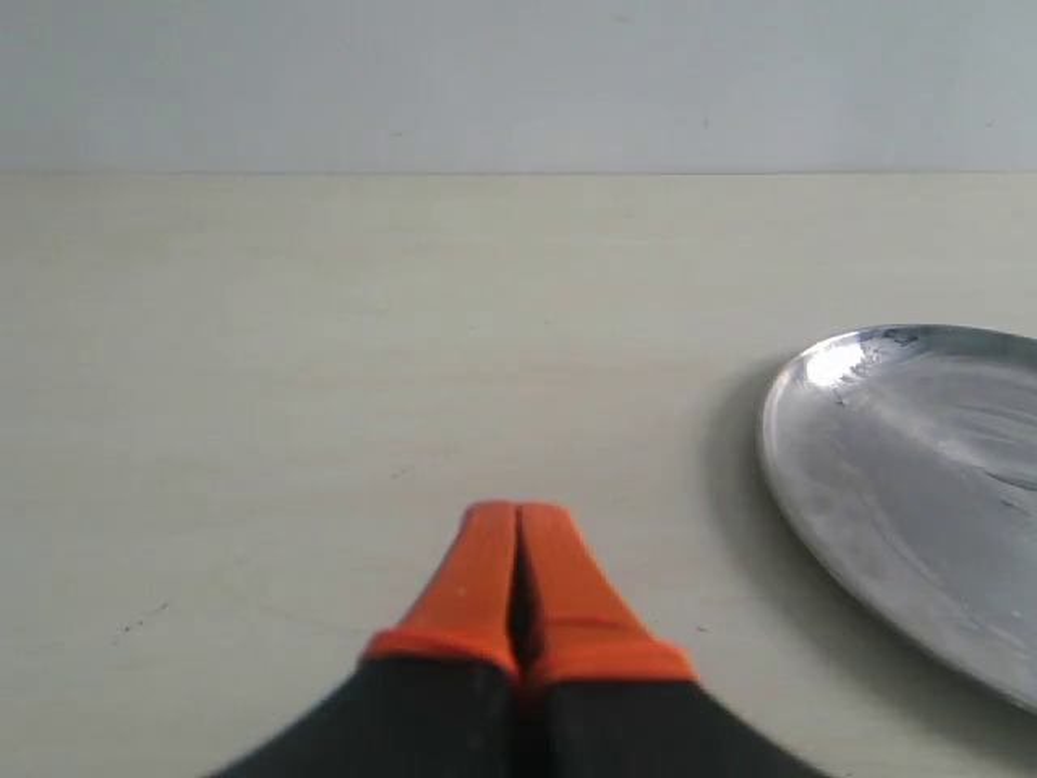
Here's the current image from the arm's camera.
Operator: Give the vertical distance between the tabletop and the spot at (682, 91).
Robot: about 6.9 centimeters
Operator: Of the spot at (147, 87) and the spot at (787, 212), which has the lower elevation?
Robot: the spot at (787, 212)
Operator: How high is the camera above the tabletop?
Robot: about 26.1 centimeters
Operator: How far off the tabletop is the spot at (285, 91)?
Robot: about 6.7 centimeters
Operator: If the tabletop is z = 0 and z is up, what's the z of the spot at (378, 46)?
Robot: about 10.0 centimeters
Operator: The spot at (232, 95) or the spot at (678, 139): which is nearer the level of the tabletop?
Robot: the spot at (678, 139)
